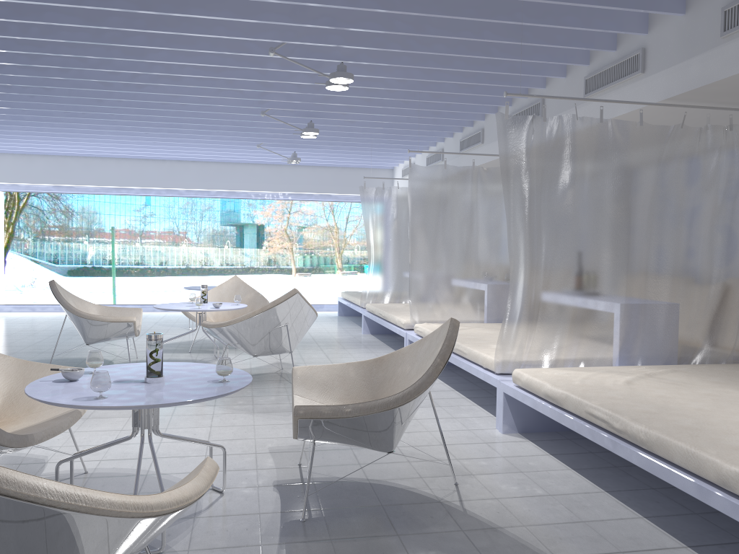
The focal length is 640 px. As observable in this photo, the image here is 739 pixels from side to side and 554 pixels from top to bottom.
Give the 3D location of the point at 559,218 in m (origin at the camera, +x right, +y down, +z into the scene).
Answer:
(1.13, -0.34, 3.79)

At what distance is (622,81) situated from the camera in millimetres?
4305

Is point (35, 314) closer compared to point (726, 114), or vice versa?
point (726, 114)

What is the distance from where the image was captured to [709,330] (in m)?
4.05

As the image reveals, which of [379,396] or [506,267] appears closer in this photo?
[379,396]

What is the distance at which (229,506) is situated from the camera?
2608mm

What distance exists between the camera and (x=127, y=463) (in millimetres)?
3110

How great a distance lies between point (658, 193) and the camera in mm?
3952

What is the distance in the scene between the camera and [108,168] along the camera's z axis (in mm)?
10070

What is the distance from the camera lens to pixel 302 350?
21.8 feet

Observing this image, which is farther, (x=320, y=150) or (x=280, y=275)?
(x=280, y=275)

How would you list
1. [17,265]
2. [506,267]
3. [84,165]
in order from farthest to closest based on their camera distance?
[17,265]
[84,165]
[506,267]

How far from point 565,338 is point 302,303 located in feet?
6.71

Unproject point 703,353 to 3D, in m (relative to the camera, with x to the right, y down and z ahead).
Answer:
(2.11, 0.48, 4.04)

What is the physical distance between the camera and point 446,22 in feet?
13.7

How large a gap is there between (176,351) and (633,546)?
16.7 feet

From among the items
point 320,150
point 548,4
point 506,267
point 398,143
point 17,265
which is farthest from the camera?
point 17,265

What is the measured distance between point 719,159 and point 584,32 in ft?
4.06

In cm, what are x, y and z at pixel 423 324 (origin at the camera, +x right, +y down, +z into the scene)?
(48, 43, 568)

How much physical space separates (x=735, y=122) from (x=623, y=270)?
1661 millimetres

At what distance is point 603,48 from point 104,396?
12.7 feet

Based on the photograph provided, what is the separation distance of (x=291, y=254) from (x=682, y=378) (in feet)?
31.7

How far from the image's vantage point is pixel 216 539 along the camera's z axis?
2314mm
